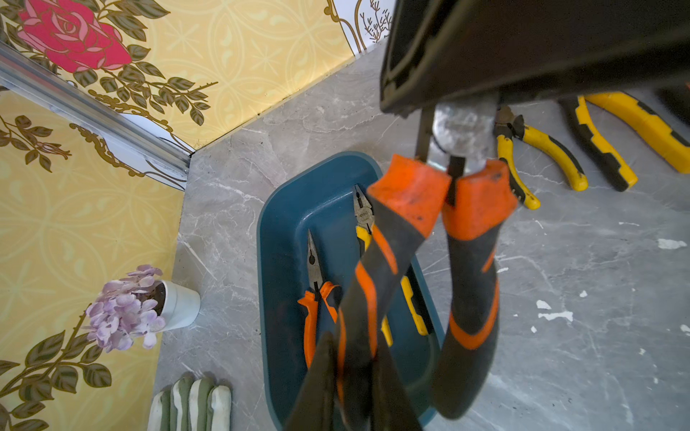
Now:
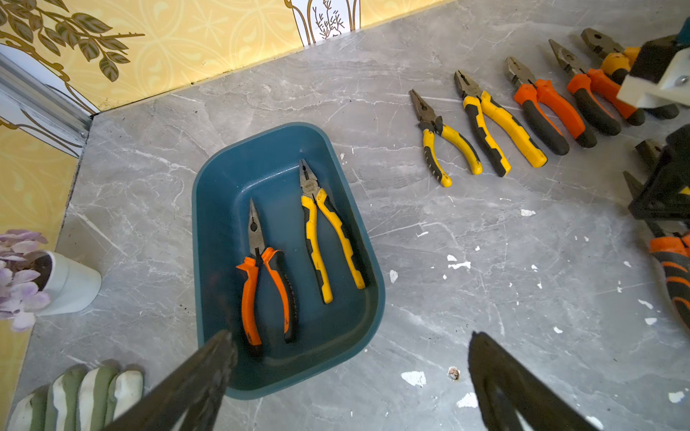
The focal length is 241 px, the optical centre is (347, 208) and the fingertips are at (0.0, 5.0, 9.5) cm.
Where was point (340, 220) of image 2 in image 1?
[397, 255]
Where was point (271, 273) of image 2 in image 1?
[329, 310]
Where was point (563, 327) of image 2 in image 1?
out of view
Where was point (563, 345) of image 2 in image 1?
out of view
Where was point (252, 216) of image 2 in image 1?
[310, 249]
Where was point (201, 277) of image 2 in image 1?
[265, 311]
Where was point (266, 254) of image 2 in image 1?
[324, 290]
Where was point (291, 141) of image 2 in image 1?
[343, 169]
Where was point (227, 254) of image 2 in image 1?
[291, 284]
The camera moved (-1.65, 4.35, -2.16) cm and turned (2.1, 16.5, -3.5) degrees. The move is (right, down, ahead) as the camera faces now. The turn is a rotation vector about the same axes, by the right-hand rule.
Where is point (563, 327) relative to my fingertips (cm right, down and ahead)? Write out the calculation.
Same point in image 1: out of view, so can't triangulate
Depth ≈ 22.6 cm
Right of the camera ≈ 20.3 cm
Down from the camera ≈ 10.5 cm
From the fingertips = (right, down, depth) - fingertips = (20.3, 10.5, 22.6) - (0.0, 5.0, 9.5) = (20.3, 5.5, 13.1) cm
Between the fingers? no
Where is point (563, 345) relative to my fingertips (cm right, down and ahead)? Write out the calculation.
Same point in image 1: out of view, so can't triangulate
Depth ≈ 22.1 cm
Right of the camera ≈ 19.9 cm
Down from the camera ≈ 11.8 cm
From the fingertips = (right, down, depth) - fingertips = (19.9, 11.8, 22.1) - (0.0, 5.0, 9.5) = (19.9, 6.8, 12.6) cm
Between the fingers? no
